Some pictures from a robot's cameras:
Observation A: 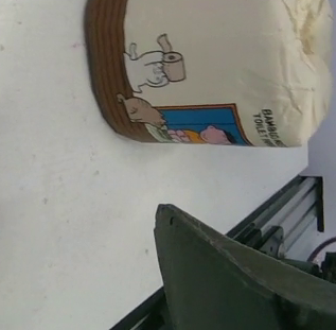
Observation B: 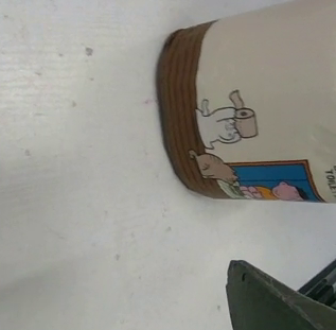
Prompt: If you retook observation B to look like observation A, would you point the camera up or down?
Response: down

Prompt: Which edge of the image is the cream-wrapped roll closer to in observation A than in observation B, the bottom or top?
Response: top

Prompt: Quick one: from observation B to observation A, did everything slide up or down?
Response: up

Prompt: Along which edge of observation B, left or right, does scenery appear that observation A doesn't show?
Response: left

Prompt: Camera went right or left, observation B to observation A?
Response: right

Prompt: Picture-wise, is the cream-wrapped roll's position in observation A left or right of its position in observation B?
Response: left

